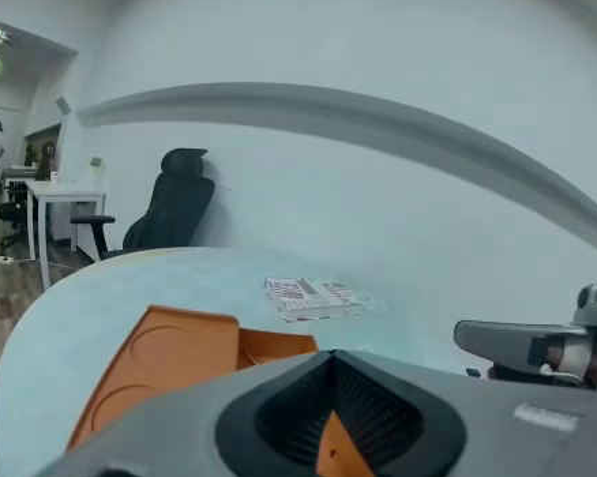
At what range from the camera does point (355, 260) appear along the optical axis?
35.92 inches

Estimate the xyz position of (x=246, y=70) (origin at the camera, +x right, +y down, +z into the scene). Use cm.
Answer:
(-27.6, -83.8, 87.4)

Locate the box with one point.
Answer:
[176, 364]

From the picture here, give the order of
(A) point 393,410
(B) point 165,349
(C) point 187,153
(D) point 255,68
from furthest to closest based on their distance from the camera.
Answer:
(C) point 187,153 → (D) point 255,68 → (B) point 165,349 → (A) point 393,410

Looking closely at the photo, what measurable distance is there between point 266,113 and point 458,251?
1.15m

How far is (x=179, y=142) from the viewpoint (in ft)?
3.77

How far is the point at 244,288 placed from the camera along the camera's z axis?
0.56 meters

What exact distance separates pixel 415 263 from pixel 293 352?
0.74m

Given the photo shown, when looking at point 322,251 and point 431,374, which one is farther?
point 322,251

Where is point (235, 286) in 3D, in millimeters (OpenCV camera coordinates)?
(-177, 132, 554)

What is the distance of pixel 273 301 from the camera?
51.4cm

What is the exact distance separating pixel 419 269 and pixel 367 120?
0.73 meters

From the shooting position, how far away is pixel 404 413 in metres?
0.05

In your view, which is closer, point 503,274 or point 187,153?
point 503,274

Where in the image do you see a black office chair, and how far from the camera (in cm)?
(176, 194), 100.1 cm

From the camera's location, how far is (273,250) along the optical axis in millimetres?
1021

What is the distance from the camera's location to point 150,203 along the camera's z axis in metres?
1.08

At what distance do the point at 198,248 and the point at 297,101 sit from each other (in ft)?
2.71

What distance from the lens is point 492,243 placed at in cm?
72.2
